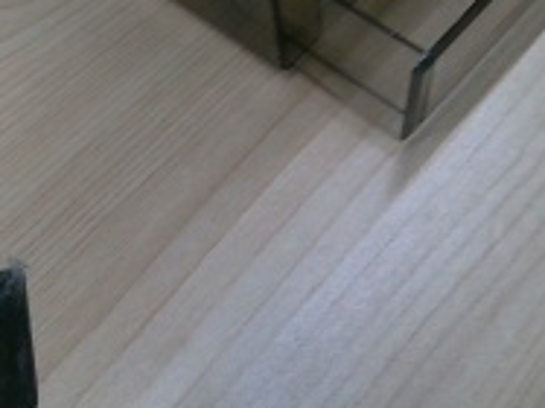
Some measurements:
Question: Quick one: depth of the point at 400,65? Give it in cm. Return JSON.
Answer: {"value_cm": 15.3}

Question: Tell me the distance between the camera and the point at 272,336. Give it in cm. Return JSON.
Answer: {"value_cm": 15.2}

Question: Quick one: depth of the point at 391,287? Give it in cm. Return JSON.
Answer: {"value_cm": 15.5}

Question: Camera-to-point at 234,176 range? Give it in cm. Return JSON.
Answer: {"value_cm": 17.2}

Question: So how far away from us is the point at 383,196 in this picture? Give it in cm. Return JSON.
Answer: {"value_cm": 16.6}

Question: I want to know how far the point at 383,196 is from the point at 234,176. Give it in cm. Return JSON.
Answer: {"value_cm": 4.0}

